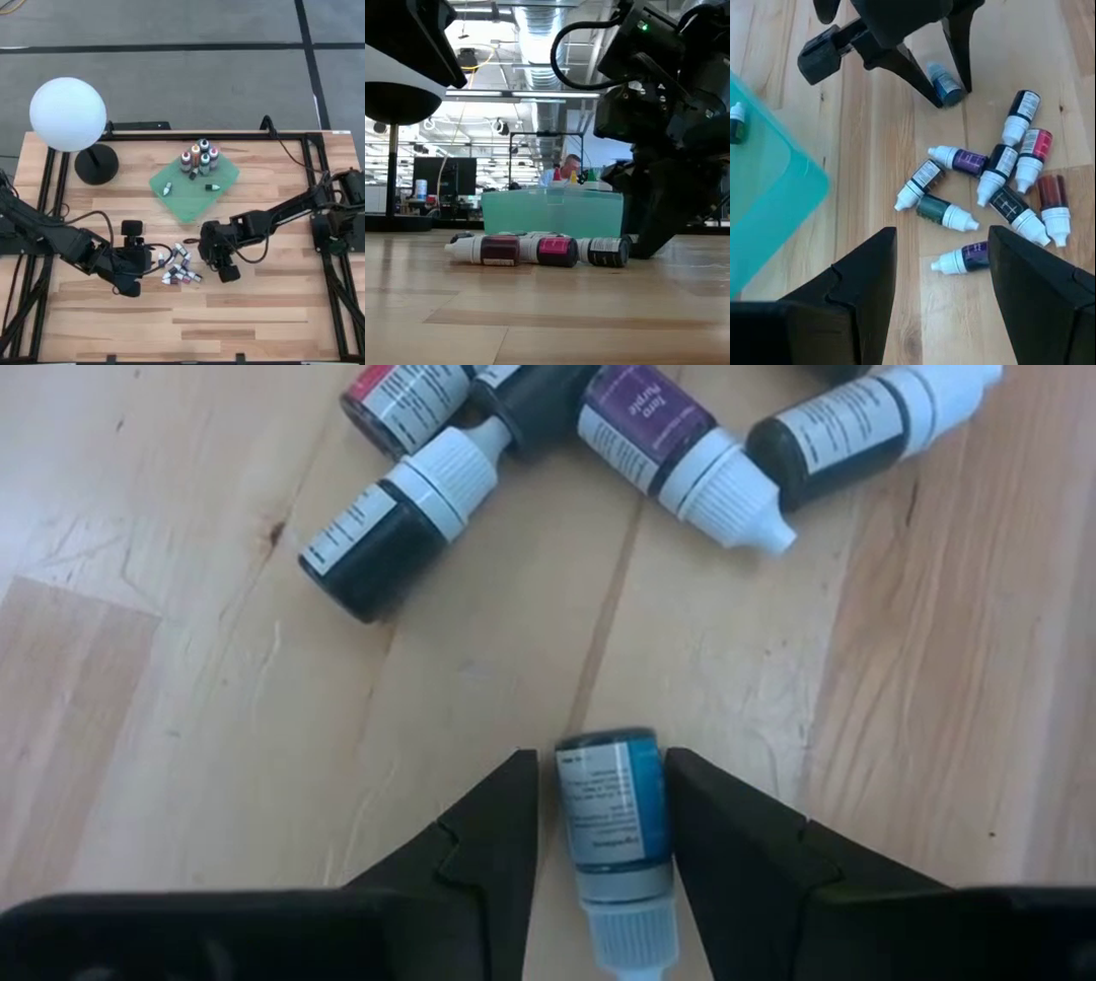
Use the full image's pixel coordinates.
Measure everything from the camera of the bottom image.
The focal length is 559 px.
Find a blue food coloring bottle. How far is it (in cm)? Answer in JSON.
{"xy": [610, 814], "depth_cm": 9.7}
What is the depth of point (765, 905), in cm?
6.7
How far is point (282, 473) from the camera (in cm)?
12.4
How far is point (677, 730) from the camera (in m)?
0.113
